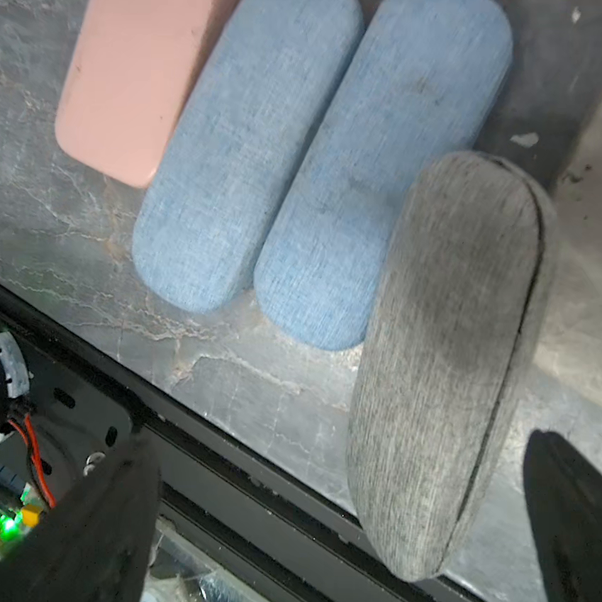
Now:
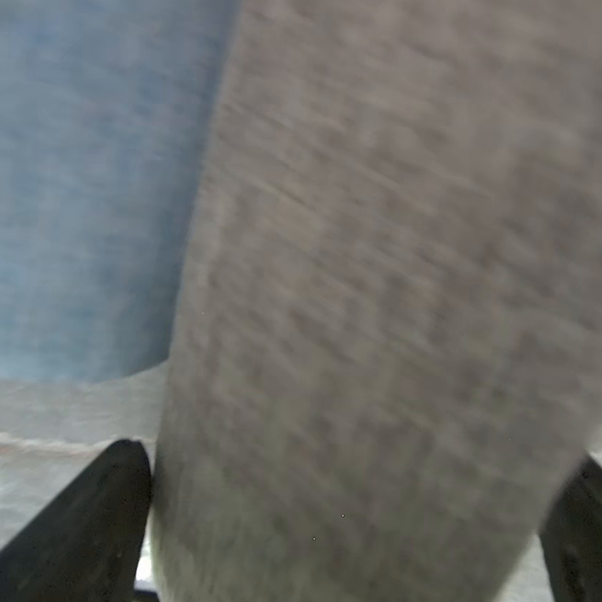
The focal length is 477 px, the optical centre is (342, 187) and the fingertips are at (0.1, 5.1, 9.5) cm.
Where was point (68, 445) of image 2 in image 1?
[271, 377]
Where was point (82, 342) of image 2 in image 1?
[325, 327]
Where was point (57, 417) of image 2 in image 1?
[270, 361]
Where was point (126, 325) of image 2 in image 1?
[342, 324]
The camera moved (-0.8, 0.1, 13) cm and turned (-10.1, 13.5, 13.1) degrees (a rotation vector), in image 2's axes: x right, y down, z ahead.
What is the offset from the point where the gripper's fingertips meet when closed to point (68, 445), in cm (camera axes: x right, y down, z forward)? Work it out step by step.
Match in image 1: (271, 377)
Lens distortion: small
Without the rotation = (271, 377) rotated by (10.1, -13.5, -13.1) degrees = (195, 316)
Disparity in y = 316 - 445 = -129 px
Pixels from centre = 316 - 187 = 129 px
Depth = (focal length · move down - pixels from centre · move ahead) / disparity = (477 · 0.1 - 129 · 13) / (-129) = (47.7 - 1677) / (-129) = -1629.3 / (-129) = 12.6 cm
Right of the camera ≈ -7.2 cm
Down from the camera ≈ 6.4 cm
Offset = (right, down, depth) - fingertips = (-7.2, 6.4, 12.6) - (0.1, 5.1, 9.5) = (-7.3, 1.3, 3.1) cm
If I closed now, would that point be between the fingertips? no
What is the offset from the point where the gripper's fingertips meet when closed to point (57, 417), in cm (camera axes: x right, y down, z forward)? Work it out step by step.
Match in image 1: (270, 361)
Lens distortion: small
Without the rotation = (270, 361) rotated by (10.1, -13.5, -13.1) degrees = (190, 302)
Disparity in x = 190 - 57 = 133 px
Pixels from centre = 190 - 342 = -152 px
Depth = (focal length · move right - pixels from centre · move ahead) / disparity = (477 · (-0.8) - (-152) · 13) / 133 = (-381.6 - (-1976)) / 133 = 1594.4 / 133 = 12.0 cm
Right of the camera ≈ -7.2 cm
Down from the camera ≈ 5.4 cm
Offset = (right, down, depth) - fingertips = (-7.2, 5.4, 12.0) - (0.1, 5.1, 9.5) = (-7.3, 0.3, 2.5) cm
If I closed now, would that point be between the fingertips? no
